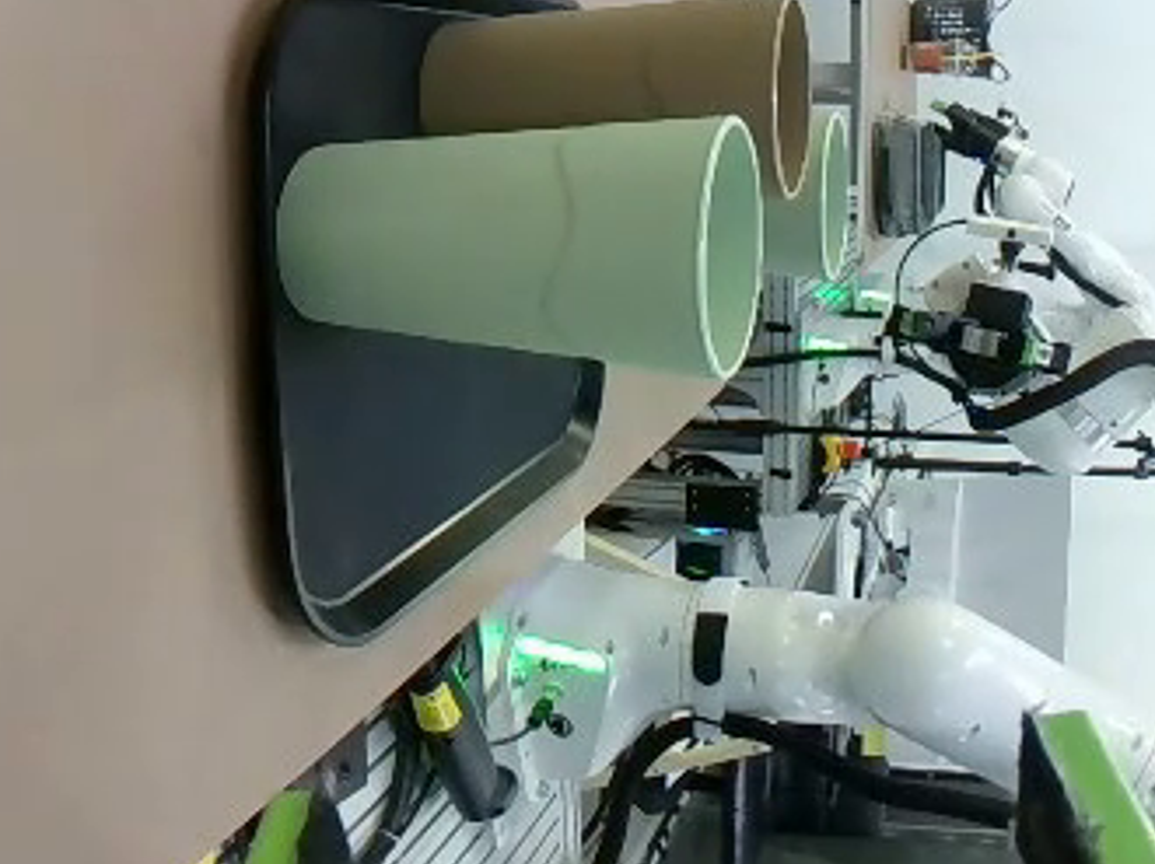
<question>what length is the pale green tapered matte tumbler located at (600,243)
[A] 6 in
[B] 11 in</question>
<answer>[A]</answer>
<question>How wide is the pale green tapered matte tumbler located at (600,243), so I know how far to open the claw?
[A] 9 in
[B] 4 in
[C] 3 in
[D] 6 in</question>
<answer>[C]</answer>
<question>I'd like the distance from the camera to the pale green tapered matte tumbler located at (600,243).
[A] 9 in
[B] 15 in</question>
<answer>[B]</answer>
